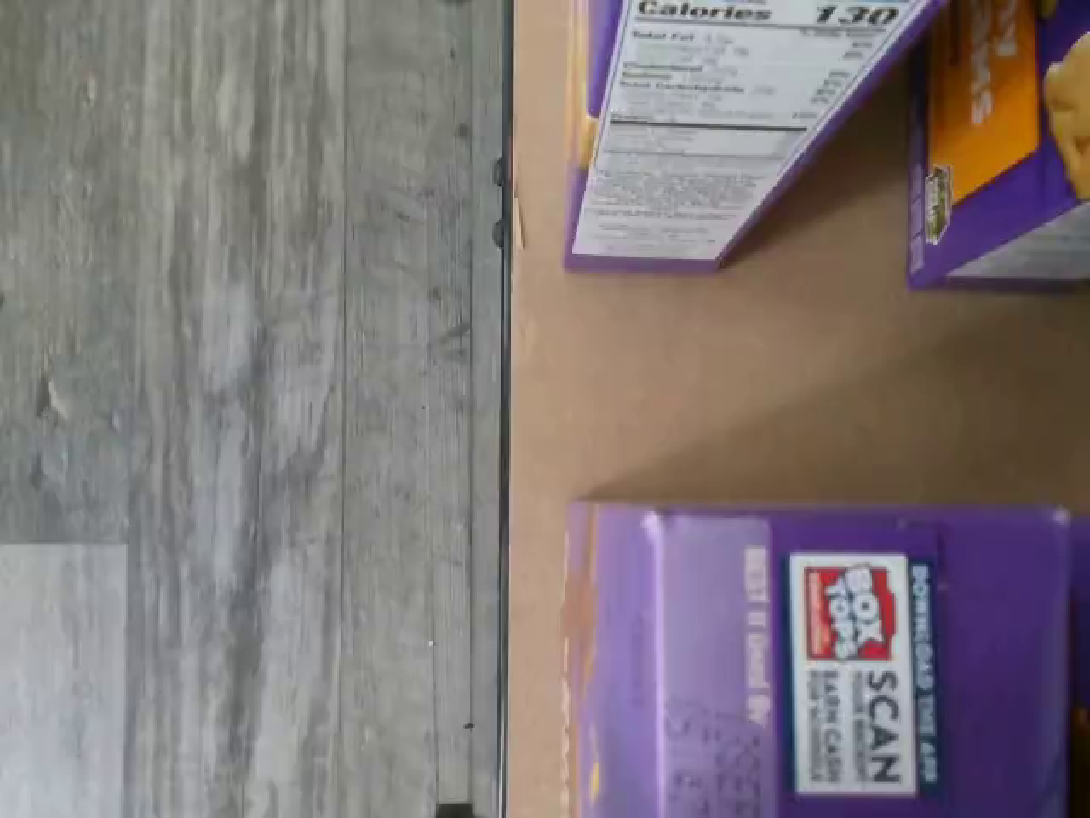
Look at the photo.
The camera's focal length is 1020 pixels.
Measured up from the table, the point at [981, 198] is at five centimetres.
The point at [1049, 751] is twenty centimetres above the table.
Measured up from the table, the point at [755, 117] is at thirteen centimetres.
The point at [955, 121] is four centimetres above the table.
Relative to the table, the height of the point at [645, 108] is fourteen centimetres.
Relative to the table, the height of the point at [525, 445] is zero centimetres.
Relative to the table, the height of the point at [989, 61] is six centimetres.
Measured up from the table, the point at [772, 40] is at sixteen centimetres.
